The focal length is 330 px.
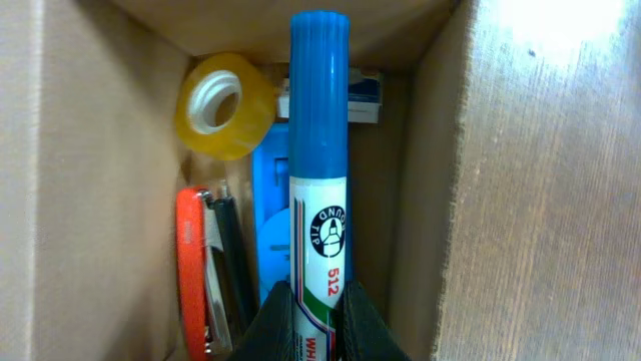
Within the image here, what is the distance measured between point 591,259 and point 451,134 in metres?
0.159

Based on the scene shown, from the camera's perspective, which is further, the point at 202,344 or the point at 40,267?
the point at 202,344

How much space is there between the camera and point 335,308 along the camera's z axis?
8.2 centimetres

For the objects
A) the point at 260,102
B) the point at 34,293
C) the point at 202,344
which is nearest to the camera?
the point at 34,293

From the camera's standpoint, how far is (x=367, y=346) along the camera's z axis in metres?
0.059

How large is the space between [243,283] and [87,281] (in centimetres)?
7.9

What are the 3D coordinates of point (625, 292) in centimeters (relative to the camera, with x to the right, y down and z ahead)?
(17.8, 6.4, 18.8)

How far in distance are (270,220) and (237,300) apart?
0.183 ft

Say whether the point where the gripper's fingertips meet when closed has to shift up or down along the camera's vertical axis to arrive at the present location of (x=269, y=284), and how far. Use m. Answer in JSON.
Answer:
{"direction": "down", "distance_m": 0.022}

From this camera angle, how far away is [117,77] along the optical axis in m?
0.138

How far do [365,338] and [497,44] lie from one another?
18.8cm

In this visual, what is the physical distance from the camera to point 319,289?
0.080 meters

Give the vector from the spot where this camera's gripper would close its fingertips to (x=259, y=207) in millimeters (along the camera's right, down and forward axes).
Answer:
(-32, -20, 82)

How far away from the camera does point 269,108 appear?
175mm

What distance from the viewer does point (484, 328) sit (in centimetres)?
19.6

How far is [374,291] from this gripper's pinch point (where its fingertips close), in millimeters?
111

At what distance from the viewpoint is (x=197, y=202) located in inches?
7.26

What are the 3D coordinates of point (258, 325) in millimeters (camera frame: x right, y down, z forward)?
(-13, 30, 67)

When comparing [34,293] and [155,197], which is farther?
[155,197]

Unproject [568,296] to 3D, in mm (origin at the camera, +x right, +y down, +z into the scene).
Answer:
(147, 68, 190)

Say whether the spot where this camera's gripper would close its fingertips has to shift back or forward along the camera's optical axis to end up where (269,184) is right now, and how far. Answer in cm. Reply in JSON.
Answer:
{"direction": "forward", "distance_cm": 8.3}

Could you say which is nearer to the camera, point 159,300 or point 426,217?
point 426,217

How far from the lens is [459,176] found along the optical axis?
0.094m

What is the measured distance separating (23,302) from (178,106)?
112mm

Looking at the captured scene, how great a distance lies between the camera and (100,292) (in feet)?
0.464

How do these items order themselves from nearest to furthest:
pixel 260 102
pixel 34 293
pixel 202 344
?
pixel 34 293 < pixel 260 102 < pixel 202 344
